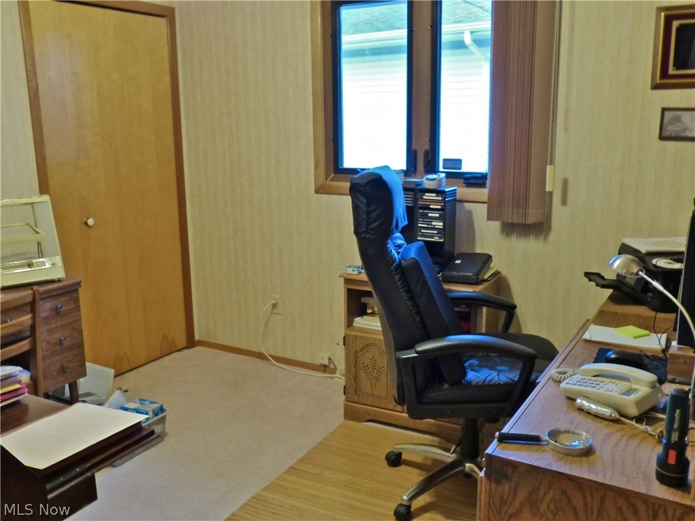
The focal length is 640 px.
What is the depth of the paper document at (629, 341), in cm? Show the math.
Endpoints: (587, 330), (666, 342)
Physical size ~ 24.8 cm
Size in pixels = sqrt((666 - 587)**2 + (342 - 330)**2) = 80 px
Depth = focal length * physical size / size in pixels = 640 * 24.8 / 80 = 198.4 cm
